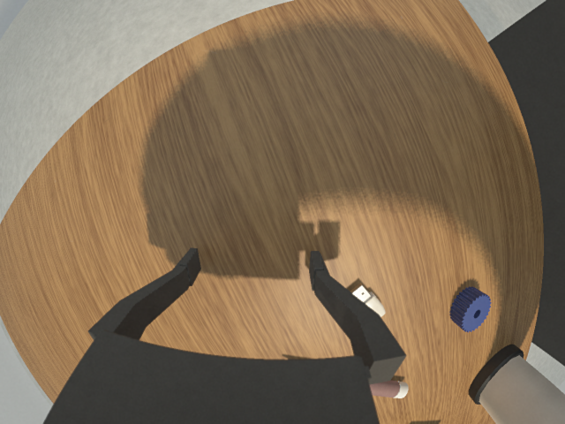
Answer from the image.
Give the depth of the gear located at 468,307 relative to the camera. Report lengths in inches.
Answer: The depth is 5.0 in.
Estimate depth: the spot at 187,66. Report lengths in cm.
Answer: The camera is 14.1 cm from the spot at 187,66.
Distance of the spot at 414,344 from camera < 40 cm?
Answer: Yes.
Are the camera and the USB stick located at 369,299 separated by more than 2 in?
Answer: Yes.
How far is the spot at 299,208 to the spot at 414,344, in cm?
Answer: approx 15.5 cm
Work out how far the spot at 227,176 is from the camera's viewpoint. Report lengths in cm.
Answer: Around 14.7 cm.
